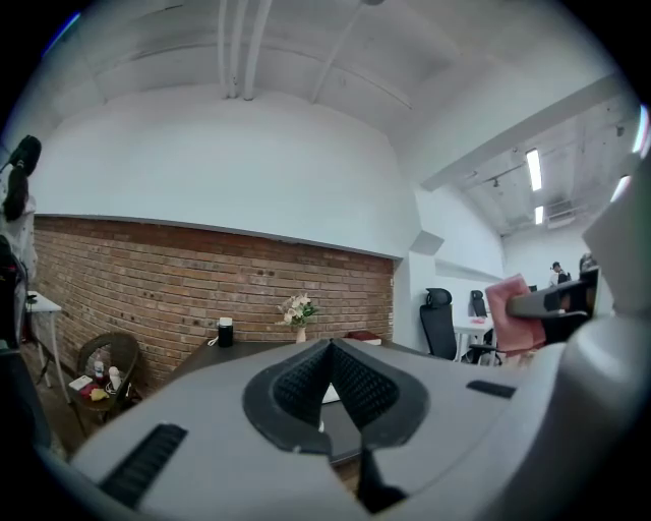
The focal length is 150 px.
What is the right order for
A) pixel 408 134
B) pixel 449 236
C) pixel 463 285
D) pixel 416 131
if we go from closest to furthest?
1. pixel 416 131
2. pixel 408 134
3. pixel 449 236
4. pixel 463 285

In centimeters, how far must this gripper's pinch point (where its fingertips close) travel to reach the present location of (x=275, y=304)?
93.5

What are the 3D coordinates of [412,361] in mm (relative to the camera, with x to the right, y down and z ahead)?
(42, 49, 61)

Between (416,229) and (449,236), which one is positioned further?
(449,236)

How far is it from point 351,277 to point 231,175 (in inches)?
44.54

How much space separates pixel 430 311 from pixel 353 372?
1326 mm

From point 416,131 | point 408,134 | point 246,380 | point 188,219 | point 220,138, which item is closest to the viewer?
point 246,380

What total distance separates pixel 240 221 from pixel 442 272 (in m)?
2.210

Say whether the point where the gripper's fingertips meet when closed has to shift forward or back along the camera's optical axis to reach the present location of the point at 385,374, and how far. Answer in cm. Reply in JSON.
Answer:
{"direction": "back", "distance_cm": 5.5}

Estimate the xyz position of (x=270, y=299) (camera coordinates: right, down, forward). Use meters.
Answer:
(-0.370, 0.249, 0.941)

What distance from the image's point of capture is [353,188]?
3.872 feet

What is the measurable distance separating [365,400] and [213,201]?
108.7 cm

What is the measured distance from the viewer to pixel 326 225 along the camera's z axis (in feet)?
3.380

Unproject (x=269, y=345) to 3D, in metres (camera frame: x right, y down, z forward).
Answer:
(-0.348, 0.505, 0.817)

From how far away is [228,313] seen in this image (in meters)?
0.825

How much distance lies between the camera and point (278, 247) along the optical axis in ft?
3.341

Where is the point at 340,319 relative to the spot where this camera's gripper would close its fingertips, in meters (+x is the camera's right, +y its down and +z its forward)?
(0.089, 0.380, 0.992)

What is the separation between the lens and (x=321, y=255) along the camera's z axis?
1133 millimetres

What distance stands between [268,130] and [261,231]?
90.1 centimetres

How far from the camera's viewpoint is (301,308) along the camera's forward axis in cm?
79.8

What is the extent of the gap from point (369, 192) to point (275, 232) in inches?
34.60

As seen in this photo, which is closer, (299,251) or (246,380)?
(246,380)

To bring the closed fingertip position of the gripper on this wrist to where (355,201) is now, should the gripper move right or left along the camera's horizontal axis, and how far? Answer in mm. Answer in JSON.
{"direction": "right", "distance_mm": 217}

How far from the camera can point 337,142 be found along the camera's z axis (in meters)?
1.223

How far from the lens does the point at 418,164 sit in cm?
126.0

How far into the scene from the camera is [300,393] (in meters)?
0.066

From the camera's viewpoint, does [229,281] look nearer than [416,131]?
Yes
